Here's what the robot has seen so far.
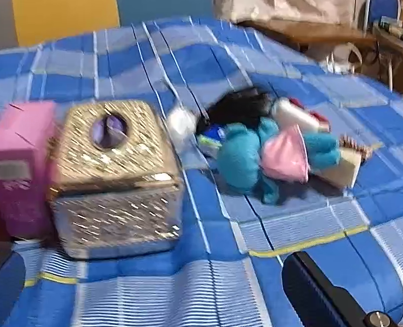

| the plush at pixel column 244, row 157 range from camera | 0.367 metres |
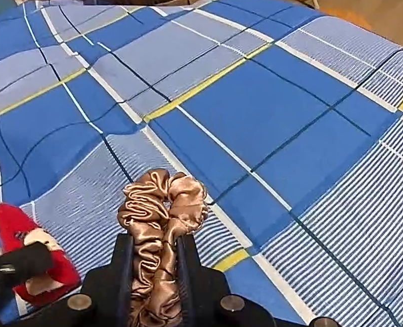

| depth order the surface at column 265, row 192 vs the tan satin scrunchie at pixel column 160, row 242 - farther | The surface at column 265, row 192 |
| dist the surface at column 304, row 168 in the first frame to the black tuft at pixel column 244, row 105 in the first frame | 0.184 metres |
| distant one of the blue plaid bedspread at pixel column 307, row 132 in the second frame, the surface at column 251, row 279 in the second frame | The blue plaid bedspread at pixel column 307, row 132 in the second frame |
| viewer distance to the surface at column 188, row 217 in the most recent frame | 0.128 metres |
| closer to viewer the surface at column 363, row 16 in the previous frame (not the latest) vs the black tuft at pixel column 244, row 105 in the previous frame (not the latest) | The black tuft at pixel column 244, row 105 in the previous frame (not the latest) |
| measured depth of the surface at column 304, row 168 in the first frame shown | 0.343 metres |
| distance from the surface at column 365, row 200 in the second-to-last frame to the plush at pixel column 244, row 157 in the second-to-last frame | 0.186 metres |
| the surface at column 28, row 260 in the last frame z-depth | 0.156 metres |
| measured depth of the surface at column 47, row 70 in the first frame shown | 0.704 metres |
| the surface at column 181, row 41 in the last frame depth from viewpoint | 0.367 metres |
